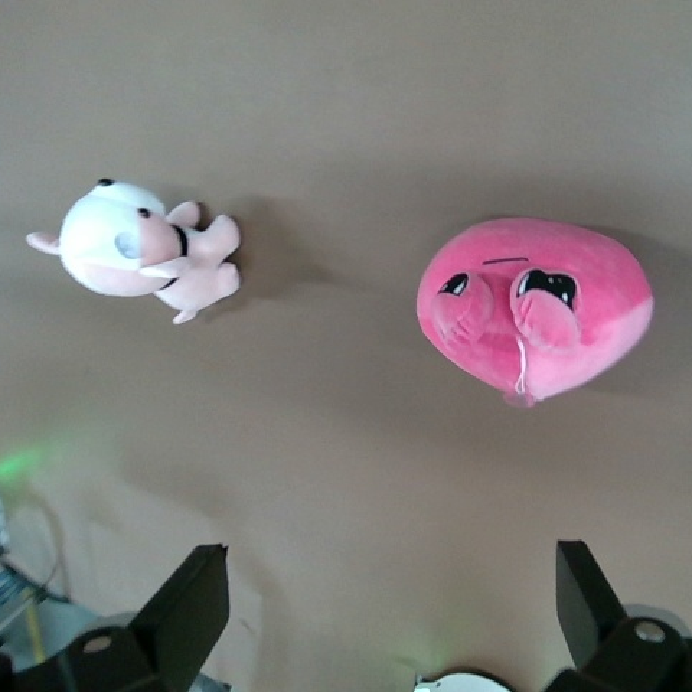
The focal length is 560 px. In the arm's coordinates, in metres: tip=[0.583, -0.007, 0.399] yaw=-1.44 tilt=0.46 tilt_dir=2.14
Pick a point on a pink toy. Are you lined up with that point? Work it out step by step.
Pink toy: pixel (532, 303)
Spot straight below the gripper: (548, 345)
Error right in the image ≈ -0.013 m
Error up in the image ≈ 0.026 m
Image right, in the arm's axes = (cos(yaw), sin(yaw)) = (cos(-1.44), sin(-1.44)) = (0.130, -0.991)
Image up, in the arm's axes = (-sin(yaw), cos(yaw)) = (0.991, 0.130)
Move = error right × image right + error up × image up = -0.013 × (0.130, -0.991) + 0.026 × (0.991, 0.130) = (0.024, 0.016) m
New position = tip + move = (0.583, -0.007) + (0.024, 0.016) = (0.607, 0.009) m
Length of the move = √(0.024² + 0.016²) = 0.029 m
Lined up (within 0.02 m)? 0.029 ≥ 0.02, so no
